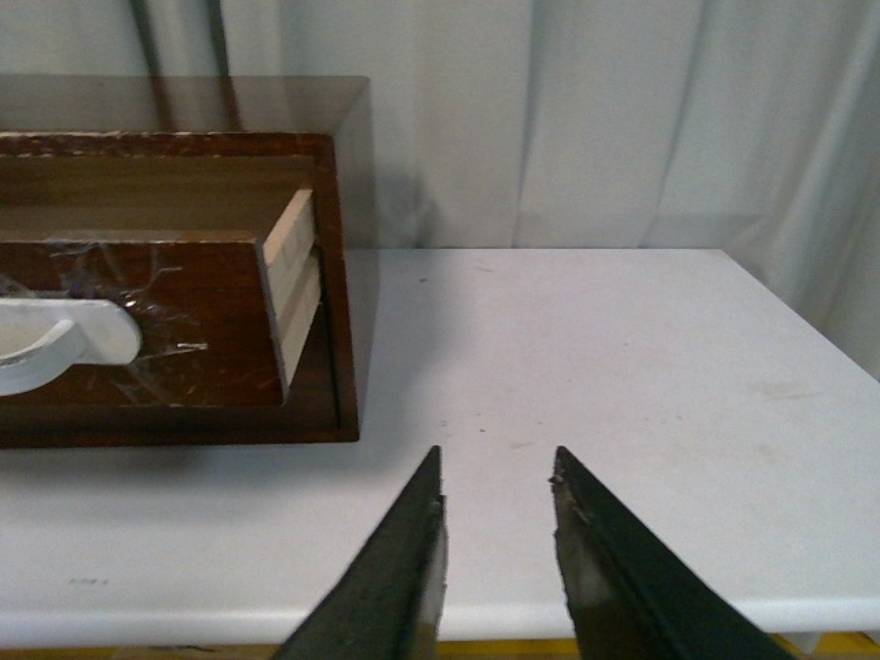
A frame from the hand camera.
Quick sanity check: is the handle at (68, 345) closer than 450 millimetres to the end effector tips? yes
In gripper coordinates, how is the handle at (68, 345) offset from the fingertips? left 150 millimetres; down 37 millimetres; forward 100 millimetres
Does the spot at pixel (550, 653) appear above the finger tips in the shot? no
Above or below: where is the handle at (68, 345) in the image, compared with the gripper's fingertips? above
